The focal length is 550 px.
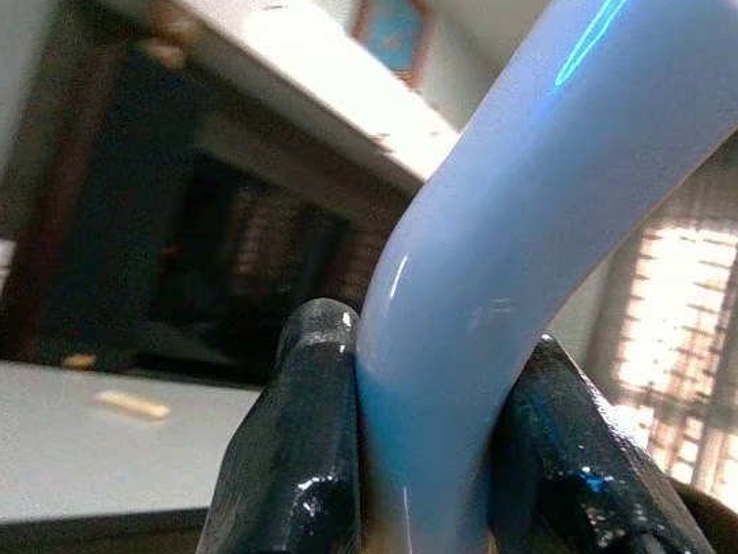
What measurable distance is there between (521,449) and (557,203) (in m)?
0.03

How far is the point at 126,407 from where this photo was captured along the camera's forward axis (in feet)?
3.02

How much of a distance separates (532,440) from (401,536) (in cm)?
2.5

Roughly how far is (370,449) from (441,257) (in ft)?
0.09

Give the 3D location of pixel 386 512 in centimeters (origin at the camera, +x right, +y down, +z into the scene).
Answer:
(0.2, 3.1, 7.3)

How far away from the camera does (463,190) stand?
0.07m

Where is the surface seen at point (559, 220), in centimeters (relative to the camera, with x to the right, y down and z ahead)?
(2.1, -0.6, 6.1)

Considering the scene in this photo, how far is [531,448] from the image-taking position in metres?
0.06

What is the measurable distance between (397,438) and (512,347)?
0.02 m

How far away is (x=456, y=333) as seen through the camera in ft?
0.21

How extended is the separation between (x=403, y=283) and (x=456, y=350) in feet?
0.03

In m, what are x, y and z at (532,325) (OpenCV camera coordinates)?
(0.020, 0.006, 0.066)

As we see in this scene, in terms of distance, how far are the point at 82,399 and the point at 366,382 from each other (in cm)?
99.4

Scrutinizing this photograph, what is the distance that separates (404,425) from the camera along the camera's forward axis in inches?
2.69

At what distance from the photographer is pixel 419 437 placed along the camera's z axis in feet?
0.23

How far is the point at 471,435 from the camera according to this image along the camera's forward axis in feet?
0.23

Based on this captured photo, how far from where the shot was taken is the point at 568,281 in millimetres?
65

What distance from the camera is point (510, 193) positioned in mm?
61
